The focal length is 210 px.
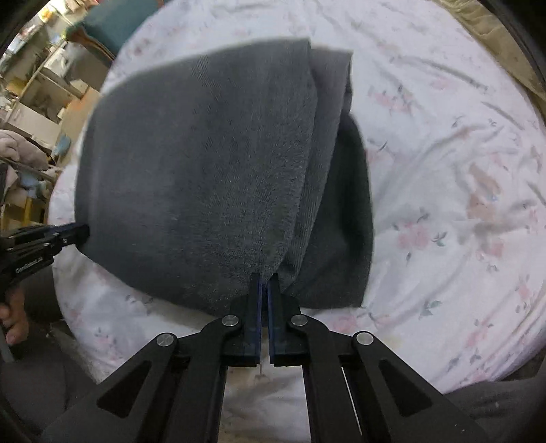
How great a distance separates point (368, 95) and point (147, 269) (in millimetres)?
274

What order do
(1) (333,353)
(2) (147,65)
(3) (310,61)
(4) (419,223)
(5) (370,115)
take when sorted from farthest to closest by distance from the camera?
(2) (147,65) → (5) (370,115) → (4) (419,223) → (3) (310,61) → (1) (333,353)

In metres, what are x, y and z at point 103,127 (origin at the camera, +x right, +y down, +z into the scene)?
(-0.180, -0.111, 0.163)

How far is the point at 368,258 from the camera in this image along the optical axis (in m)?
0.138

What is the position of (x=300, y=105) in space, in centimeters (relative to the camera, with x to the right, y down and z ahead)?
(2.3, -7.7, 11.6)

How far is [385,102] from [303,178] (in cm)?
15.5

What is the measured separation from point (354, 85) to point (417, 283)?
0.211 m

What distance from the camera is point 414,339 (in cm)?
12.3

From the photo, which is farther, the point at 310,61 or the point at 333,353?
the point at 310,61

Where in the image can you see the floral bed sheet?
[443, 170]

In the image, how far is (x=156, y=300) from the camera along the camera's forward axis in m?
0.174

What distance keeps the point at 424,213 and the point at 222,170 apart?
16.6 cm

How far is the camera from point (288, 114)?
11.7cm

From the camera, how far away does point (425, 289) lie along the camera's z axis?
5.05 inches

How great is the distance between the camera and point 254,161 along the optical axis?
4.89 inches

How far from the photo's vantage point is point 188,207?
0.461ft

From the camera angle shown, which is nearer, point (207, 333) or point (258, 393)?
point (207, 333)

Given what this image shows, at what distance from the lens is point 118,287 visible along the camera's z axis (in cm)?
18.8
